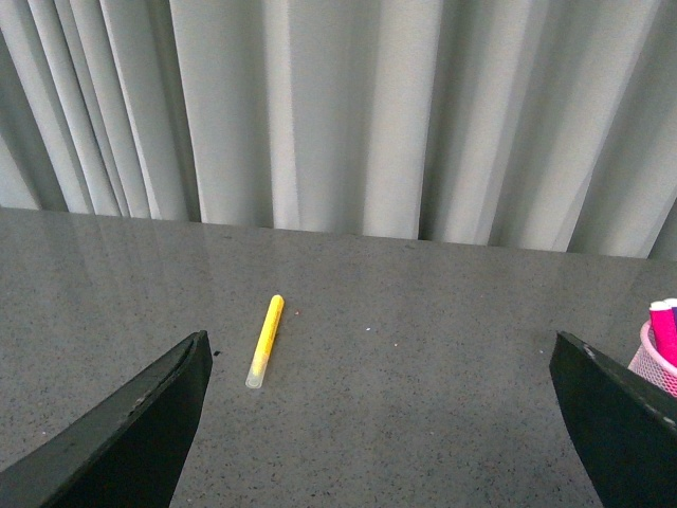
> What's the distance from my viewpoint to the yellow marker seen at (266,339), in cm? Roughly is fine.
Approximately 44 cm
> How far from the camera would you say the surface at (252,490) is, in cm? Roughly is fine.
Approximately 32 cm
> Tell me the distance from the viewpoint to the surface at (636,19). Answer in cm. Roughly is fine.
Approximately 48 cm
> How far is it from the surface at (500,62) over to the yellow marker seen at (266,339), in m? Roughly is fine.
Approximately 0.44 m
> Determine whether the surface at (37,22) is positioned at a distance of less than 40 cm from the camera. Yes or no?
No
